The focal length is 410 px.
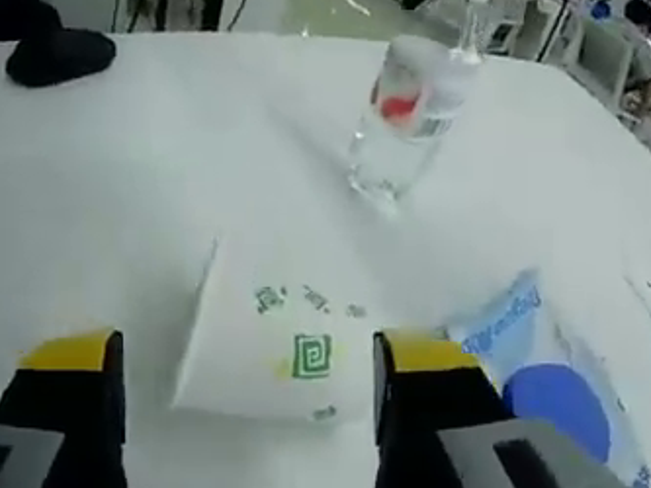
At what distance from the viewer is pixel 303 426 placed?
0.187 m

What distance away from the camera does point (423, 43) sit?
0.729 ft

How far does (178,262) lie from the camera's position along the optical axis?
218mm

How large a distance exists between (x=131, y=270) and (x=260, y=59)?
0.283m

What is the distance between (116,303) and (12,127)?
0.165 meters

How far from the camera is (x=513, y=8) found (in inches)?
91.94

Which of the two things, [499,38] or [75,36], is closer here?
[75,36]

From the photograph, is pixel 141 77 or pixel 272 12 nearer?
pixel 141 77

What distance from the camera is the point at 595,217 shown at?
41.7 cm

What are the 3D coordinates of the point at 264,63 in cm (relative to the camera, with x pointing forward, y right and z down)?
(38.8, -5.9, -18.3)

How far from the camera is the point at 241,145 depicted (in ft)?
0.976

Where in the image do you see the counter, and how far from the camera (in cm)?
(106,205), 22.1 cm

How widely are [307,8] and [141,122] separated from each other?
283.6cm

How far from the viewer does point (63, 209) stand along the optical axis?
0.208m

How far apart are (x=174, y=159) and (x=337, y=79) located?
22.5 centimetres

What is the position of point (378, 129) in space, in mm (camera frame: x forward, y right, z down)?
(266, 36, -74)

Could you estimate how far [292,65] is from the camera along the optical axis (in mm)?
403

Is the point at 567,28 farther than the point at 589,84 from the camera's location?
Yes
